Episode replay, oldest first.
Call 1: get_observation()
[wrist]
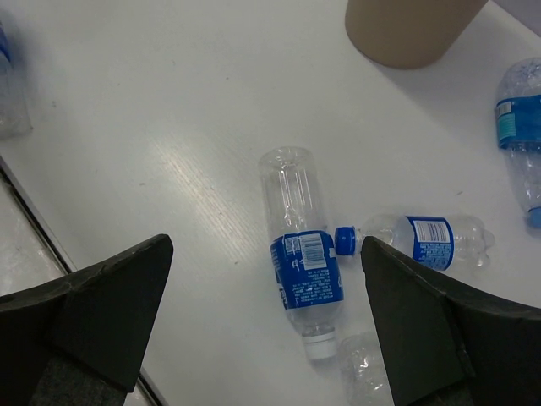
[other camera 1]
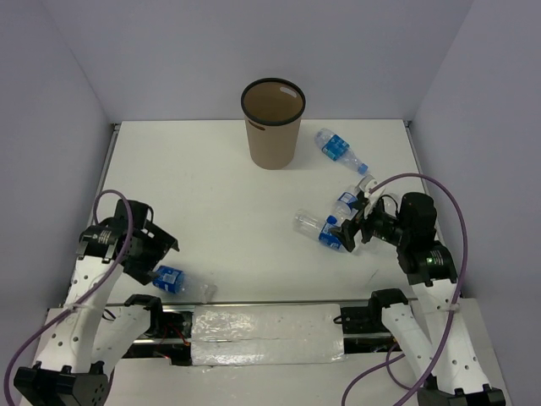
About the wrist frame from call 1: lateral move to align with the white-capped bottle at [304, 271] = right by 3.0 cm
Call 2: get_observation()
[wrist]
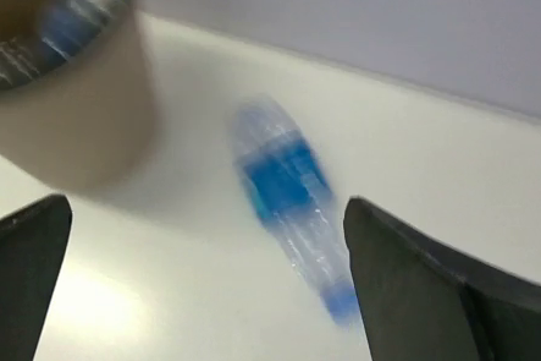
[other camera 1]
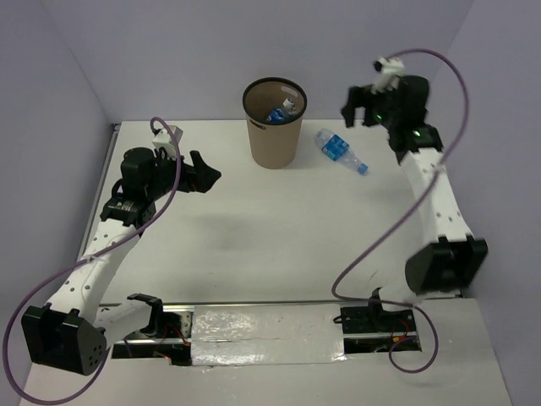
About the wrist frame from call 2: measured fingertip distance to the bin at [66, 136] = 27.0 cm
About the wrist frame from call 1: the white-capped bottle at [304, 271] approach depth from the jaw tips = 6.6 cm
